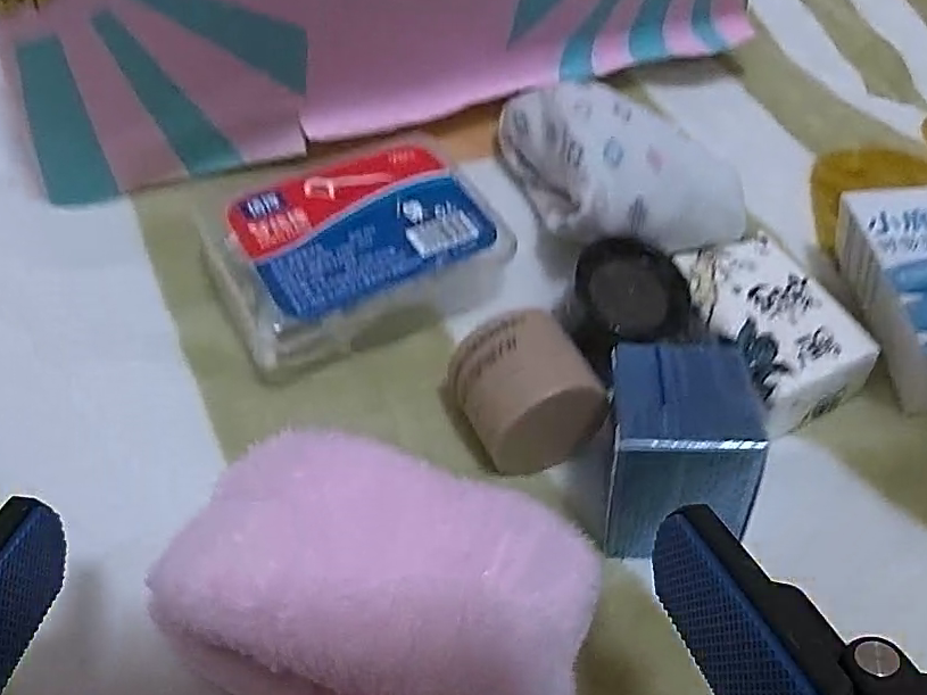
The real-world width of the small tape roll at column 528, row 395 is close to 3.2 centimetres.
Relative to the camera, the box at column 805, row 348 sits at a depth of 16.4 centimetres.
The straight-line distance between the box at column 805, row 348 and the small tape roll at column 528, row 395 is 8.4 centimetres.
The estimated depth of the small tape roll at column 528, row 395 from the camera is 15.8 centimetres.
